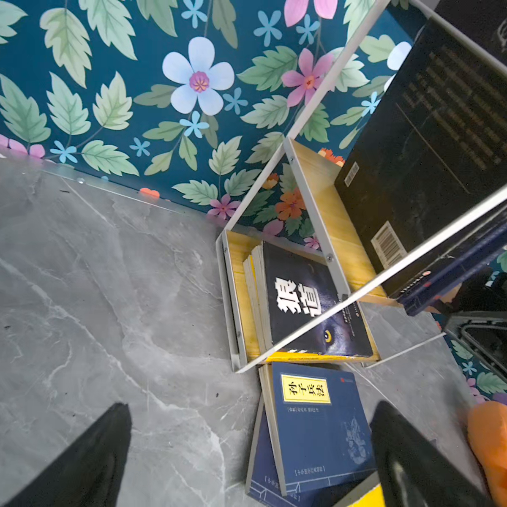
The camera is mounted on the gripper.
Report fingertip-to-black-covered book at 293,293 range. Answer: around 32.8 centimeters
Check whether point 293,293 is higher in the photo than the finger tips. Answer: yes
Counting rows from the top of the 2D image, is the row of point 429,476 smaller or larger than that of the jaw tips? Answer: larger
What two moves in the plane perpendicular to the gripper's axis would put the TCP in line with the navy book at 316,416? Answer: right: 8.7 centimeters, then down: 25.8 centimeters
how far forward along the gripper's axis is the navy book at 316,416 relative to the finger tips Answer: around 18.4 centimeters
